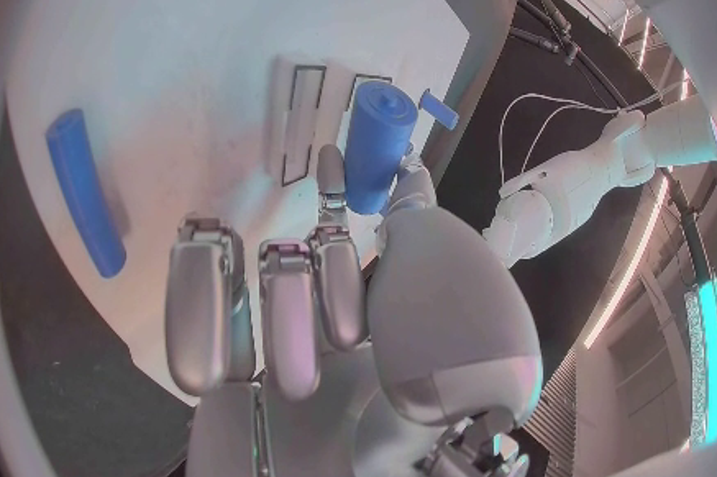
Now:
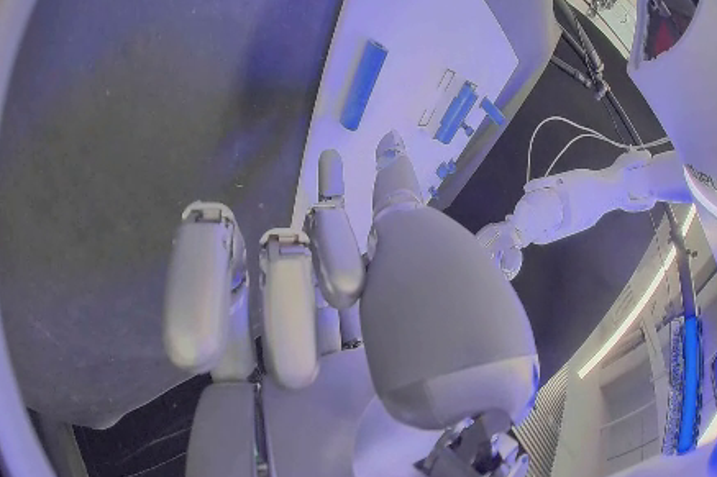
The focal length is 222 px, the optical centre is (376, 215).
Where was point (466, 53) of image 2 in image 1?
[357, 32]
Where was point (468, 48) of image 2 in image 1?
[357, 22]
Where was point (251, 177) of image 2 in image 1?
[61, 352]
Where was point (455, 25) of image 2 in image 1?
out of view
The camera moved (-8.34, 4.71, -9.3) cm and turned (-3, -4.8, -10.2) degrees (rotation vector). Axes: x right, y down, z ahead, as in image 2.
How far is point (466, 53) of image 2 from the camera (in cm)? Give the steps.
Same point in image 1: (357, 32)
Lens distortion: too large to triangulate
Depth by eye ≈ 20.4 cm
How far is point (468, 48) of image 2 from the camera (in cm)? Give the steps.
Same point in image 1: (357, 22)
Lens distortion: too large to triangulate
Depth by eye ≈ 19.8 cm
